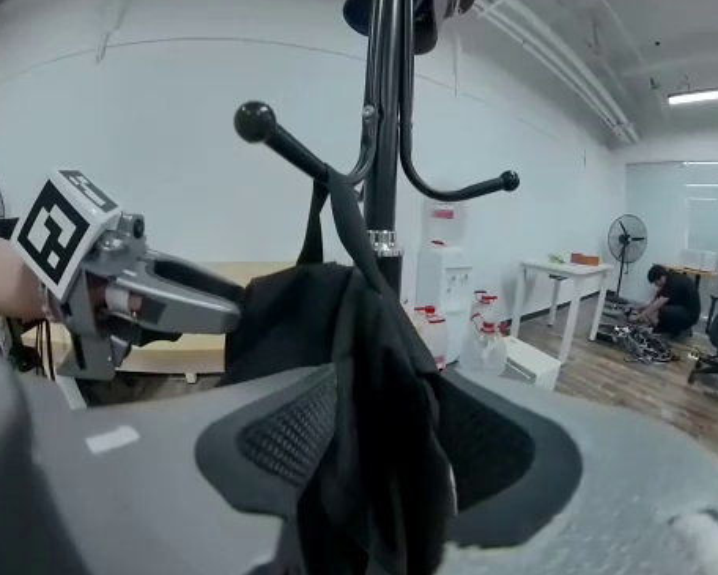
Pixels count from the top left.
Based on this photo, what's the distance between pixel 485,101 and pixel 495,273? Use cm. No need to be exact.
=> 156 cm.
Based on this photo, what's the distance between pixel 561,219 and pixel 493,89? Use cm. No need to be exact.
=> 170 cm.
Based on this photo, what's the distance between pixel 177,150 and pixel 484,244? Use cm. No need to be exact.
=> 227 cm.
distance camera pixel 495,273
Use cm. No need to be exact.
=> 196 cm.
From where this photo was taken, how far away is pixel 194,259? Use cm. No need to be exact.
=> 121 cm.
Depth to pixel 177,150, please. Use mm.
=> 1024 mm.
